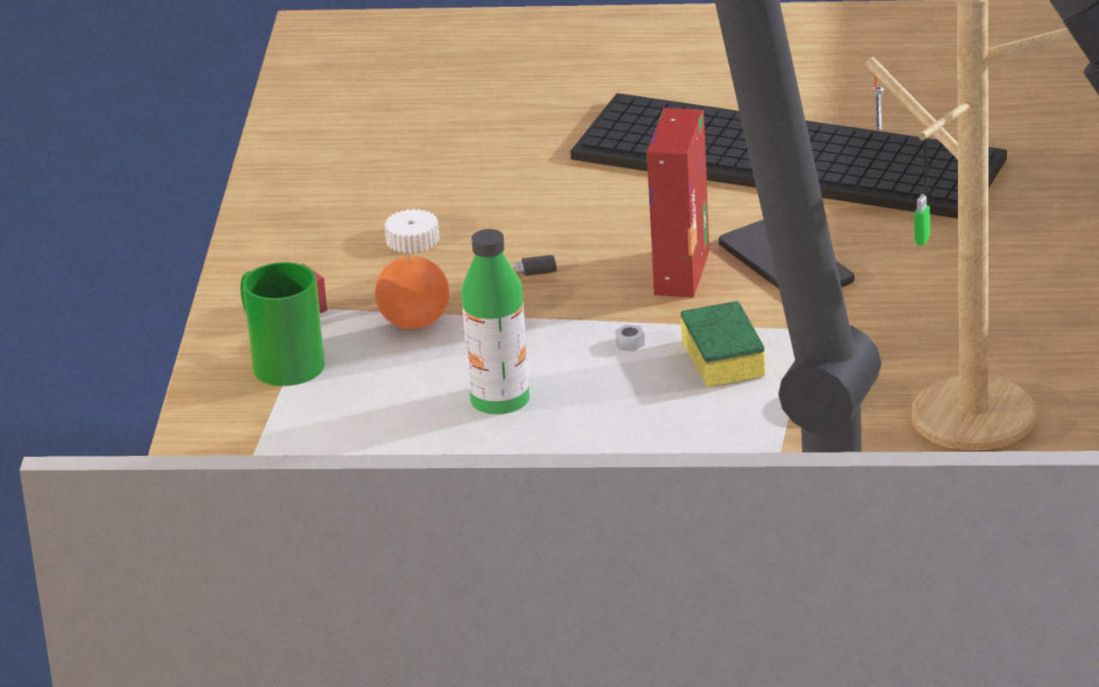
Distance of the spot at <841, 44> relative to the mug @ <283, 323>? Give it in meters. 0.86
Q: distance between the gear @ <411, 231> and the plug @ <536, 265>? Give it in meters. 0.14
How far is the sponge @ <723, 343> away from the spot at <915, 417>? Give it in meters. 0.21
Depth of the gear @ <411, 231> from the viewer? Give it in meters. 4.07
